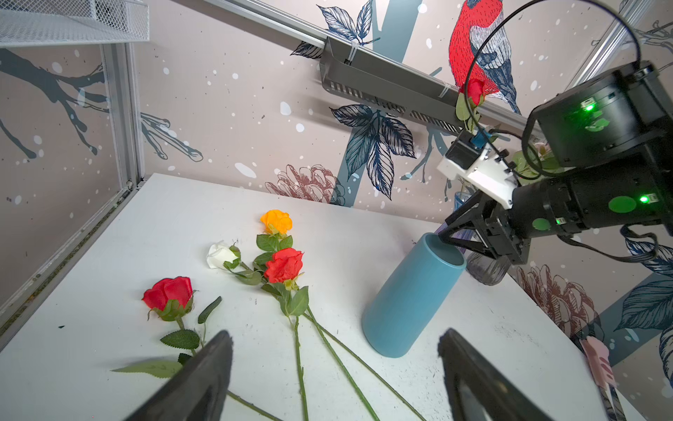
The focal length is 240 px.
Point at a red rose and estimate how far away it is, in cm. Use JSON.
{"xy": [284, 266], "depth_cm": 43.6}
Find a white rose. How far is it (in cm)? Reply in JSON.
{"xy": [221, 255], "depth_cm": 44.4}
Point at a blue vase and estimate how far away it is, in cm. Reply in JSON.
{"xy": [407, 301], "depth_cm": 37.1}
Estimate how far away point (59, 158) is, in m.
0.412
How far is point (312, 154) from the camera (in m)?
0.720
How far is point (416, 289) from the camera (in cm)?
35.9
